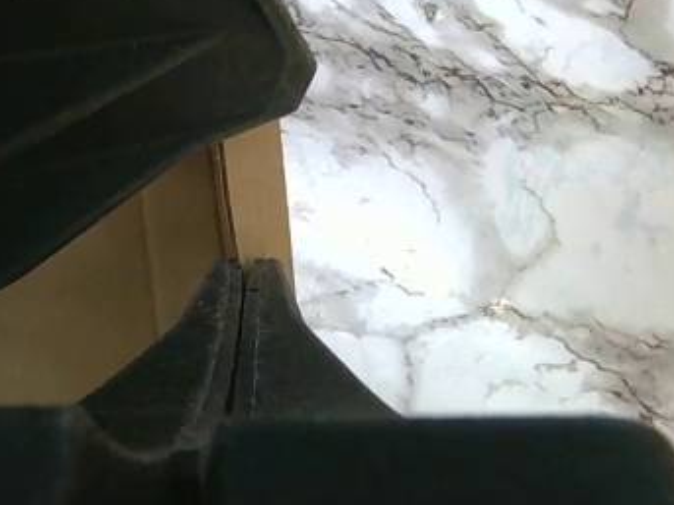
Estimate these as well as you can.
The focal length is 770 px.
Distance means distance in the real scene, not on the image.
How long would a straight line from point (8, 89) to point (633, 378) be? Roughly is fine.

25 cm

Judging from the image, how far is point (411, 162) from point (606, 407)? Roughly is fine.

11 cm

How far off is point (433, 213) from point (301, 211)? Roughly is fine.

4 cm

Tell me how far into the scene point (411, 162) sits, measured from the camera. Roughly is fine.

25 cm

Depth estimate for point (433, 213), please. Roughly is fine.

26 cm

